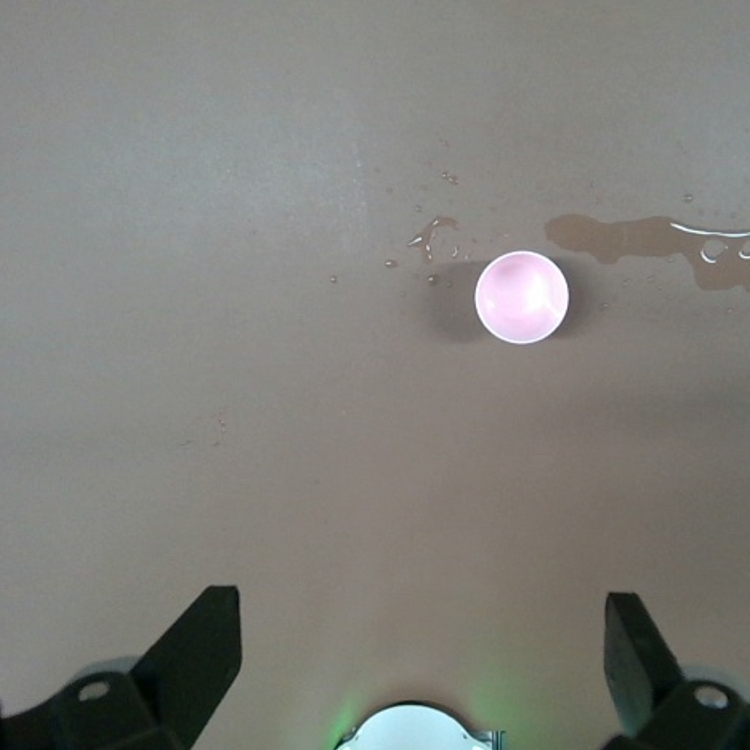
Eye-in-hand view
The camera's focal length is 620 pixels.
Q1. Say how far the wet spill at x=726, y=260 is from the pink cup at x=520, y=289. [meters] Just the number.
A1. 0.205

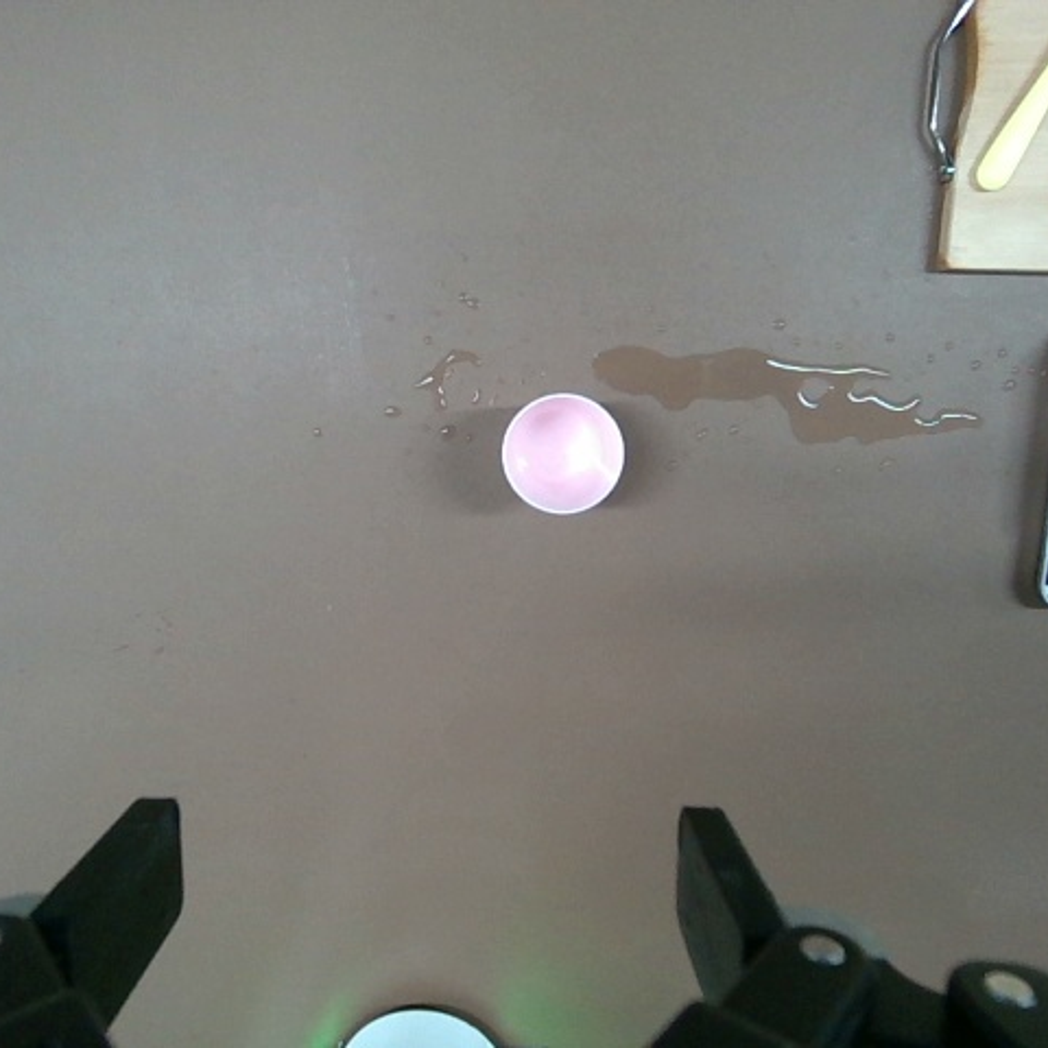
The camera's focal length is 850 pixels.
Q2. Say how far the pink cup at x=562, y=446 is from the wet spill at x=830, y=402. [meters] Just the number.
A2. 0.204

